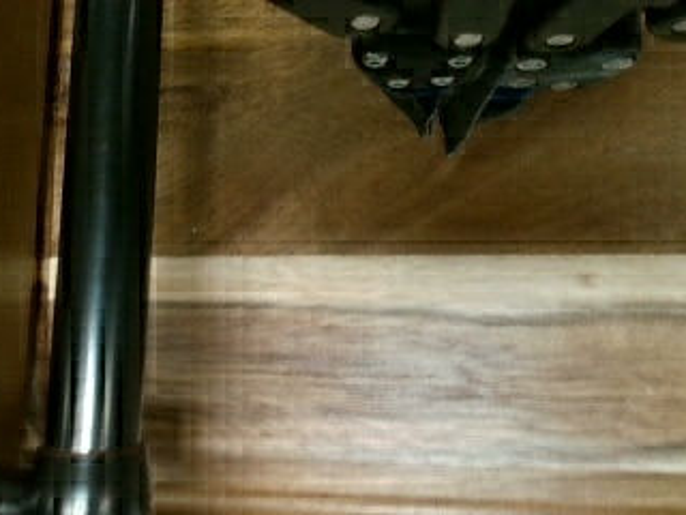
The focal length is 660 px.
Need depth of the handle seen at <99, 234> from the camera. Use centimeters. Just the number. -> 16
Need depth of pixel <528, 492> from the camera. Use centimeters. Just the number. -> 21
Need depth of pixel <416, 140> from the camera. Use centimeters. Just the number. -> 22
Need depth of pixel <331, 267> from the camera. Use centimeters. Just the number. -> 22
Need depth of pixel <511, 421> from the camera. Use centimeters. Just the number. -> 21
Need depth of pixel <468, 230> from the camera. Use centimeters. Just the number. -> 22
